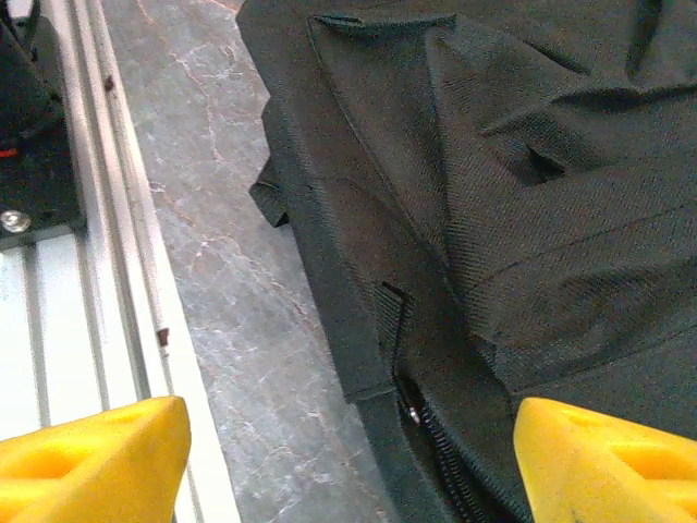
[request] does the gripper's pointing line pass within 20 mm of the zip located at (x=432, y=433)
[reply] No.
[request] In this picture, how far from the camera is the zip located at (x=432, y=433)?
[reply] It's about 139 mm away.
